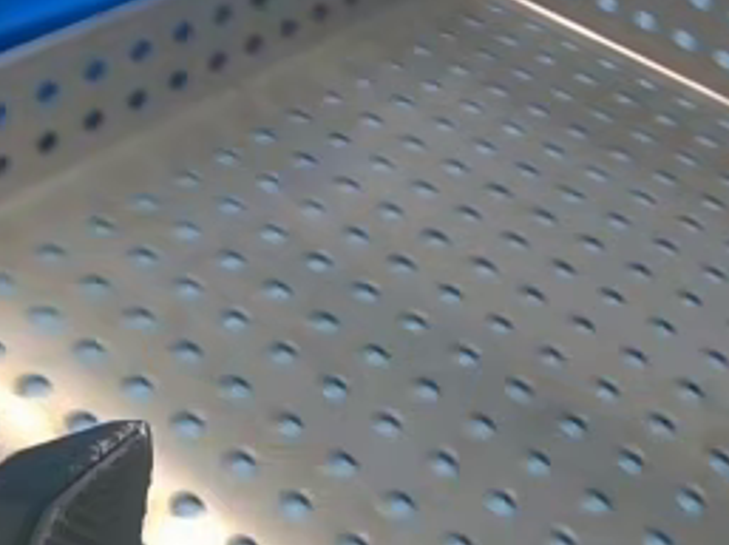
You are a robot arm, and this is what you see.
For the spot at pixel [619, 151] versus the spot at pixel [270, 489], closer to the camera is the spot at pixel [270, 489].
In the real scene, the spot at pixel [551, 92] and the spot at pixel [619, 151] are separated by 1.3 in, point to point.
The depth of the spot at pixel [716, 103] is 14.7 in.
Of the spot at pixel [546, 472] and the spot at pixel [381, 256], the one nearer the lens is the spot at pixel [546, 472].
The distance between the lens and the spot at pixel [608, 49] is 15.3 in.
The spot at pixel [551, 92] sits 14.3 in from the camera.
